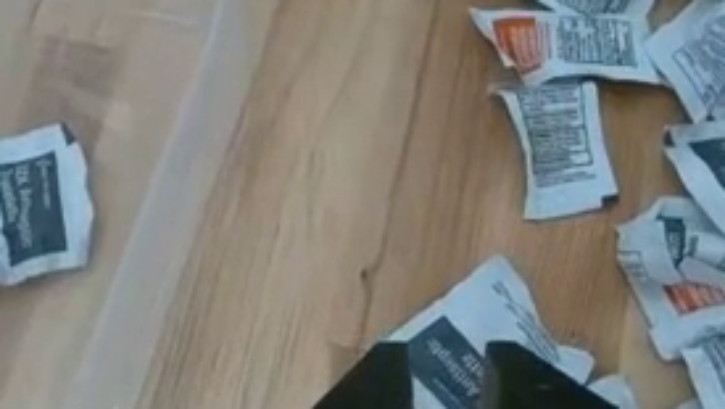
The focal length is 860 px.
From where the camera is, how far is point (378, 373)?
9.4cm

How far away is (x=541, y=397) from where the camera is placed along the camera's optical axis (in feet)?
0.29

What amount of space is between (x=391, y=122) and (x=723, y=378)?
0.13 metres

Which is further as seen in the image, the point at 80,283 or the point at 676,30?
the point at 676,30

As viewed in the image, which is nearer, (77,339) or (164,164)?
(77,339)

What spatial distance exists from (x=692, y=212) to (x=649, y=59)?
0.06 m

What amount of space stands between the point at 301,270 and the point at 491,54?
0.10m

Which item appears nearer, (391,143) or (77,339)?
(77,339)

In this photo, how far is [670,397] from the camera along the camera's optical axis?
243mm

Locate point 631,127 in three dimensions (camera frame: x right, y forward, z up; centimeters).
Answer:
(8.8, 28.0, 2.5)

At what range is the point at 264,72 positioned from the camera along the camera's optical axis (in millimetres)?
292

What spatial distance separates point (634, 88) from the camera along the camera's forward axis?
0.936 feet

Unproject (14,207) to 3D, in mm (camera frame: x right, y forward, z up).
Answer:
(-107, 265, -1)

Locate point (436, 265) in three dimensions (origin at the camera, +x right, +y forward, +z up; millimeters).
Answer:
(23, 263, -19)

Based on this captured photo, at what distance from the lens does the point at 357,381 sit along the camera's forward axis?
0.302 ft

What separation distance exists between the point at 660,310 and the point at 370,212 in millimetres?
93

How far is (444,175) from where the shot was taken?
275mm

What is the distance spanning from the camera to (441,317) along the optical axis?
25.2 centimetres

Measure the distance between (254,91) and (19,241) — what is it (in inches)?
3.50

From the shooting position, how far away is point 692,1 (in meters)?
0.30
